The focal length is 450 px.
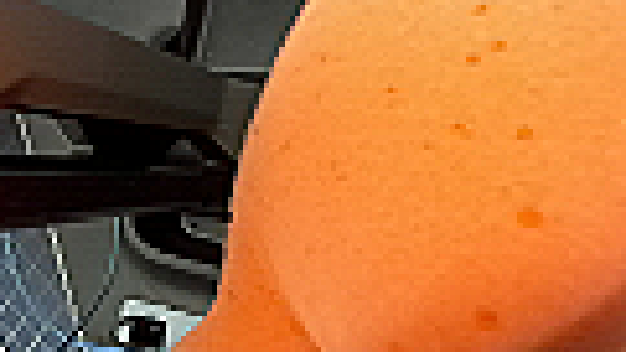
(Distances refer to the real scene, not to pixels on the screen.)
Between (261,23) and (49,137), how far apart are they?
250 mm

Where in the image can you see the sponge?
(488,163)

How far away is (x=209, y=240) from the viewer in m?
0.459

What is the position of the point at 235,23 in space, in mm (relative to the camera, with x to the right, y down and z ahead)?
(-82, -161, 478)

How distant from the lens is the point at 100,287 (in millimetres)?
454

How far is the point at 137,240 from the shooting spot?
1.365 ft

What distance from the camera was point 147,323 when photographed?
1.413 feet

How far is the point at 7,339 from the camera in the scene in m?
0.921

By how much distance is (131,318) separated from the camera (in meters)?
0.436

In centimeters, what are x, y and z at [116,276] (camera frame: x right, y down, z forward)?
(-19.9, 10.2, 44.9)

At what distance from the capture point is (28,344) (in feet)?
2.960

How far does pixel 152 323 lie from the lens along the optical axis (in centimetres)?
43.0
